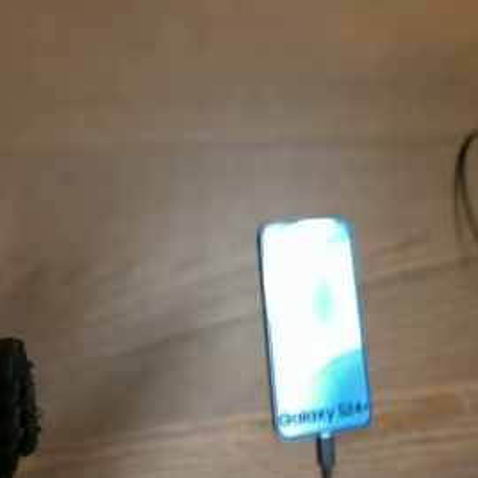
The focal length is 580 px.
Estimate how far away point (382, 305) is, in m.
0.48
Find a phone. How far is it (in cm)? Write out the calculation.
Position in the image: (309, 280)
Opposite edges: (303, 220), (324, 432)
Apparent size = sqrt((324 - 303)^2 + (432 - 220)^2) = 213 px
True size: about 16.0 cm
Distance = focal length * true size / apparent size = 580 * 16.0 / 213 = 43.6 cm
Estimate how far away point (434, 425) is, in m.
0.46
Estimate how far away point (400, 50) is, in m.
0.55
